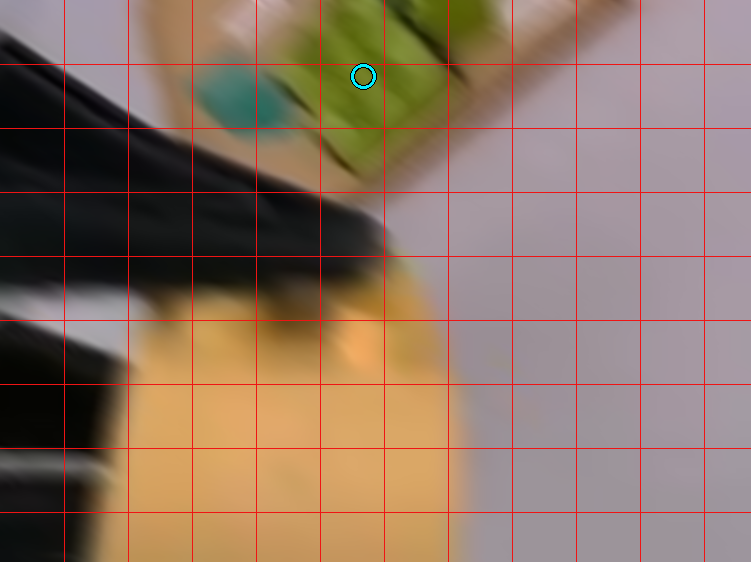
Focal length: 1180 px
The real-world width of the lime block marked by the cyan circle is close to 5.8 cm.
